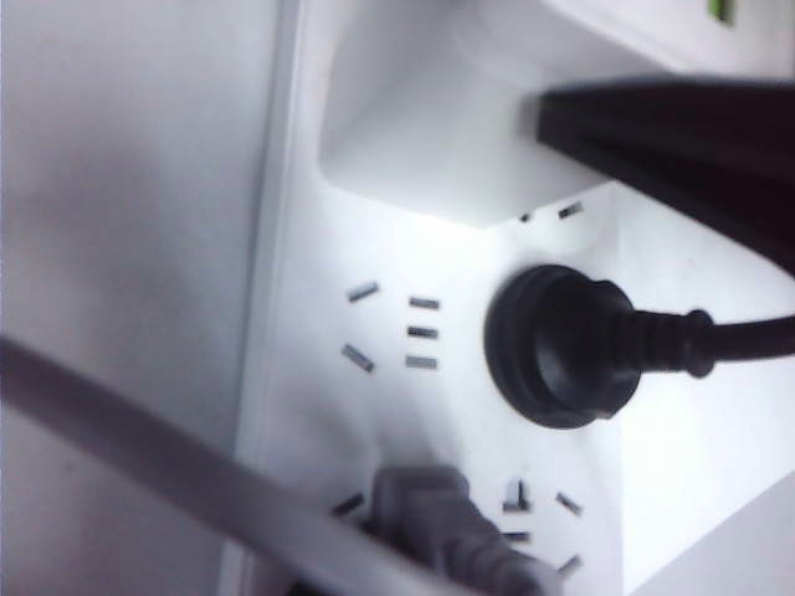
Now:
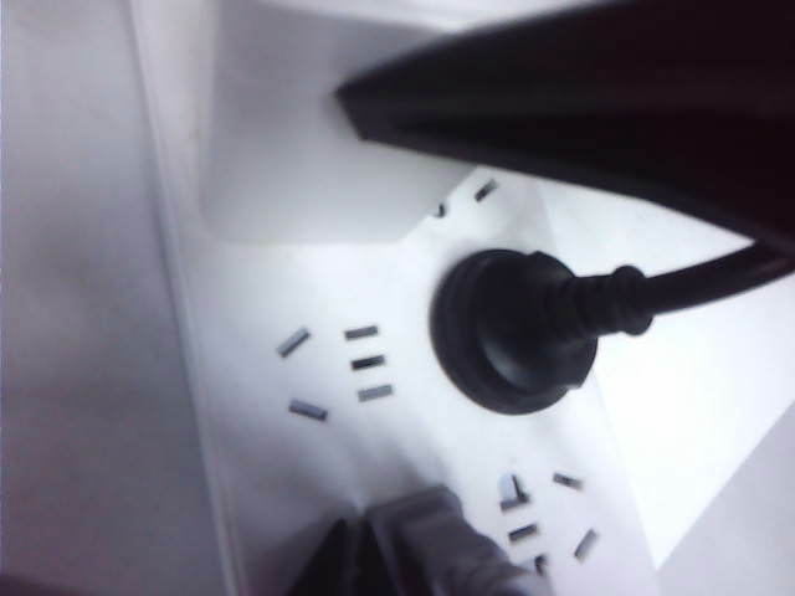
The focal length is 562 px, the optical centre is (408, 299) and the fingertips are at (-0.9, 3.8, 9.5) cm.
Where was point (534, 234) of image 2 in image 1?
[604, 263]
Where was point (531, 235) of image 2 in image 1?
[600, 263]
